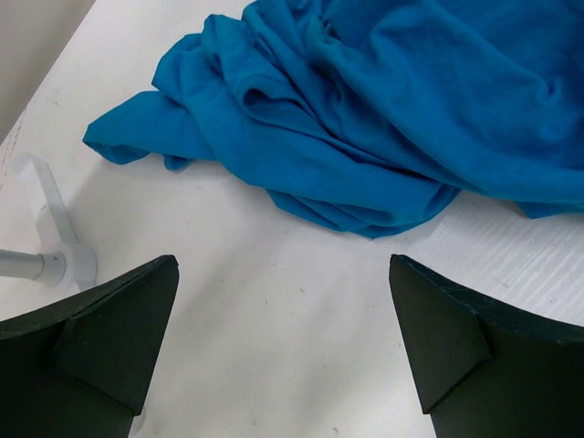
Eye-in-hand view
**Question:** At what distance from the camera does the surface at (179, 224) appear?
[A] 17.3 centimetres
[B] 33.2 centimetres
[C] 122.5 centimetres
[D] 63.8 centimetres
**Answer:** B

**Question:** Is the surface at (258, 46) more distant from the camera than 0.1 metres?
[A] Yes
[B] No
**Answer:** A

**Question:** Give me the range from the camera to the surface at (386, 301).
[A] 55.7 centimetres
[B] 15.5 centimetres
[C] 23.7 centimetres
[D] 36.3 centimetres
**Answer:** C

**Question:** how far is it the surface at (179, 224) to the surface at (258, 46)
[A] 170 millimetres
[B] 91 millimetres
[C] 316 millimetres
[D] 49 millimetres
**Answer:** A

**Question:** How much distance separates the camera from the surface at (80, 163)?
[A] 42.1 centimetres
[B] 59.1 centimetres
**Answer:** A

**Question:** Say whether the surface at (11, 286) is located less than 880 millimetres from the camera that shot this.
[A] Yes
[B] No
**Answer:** A

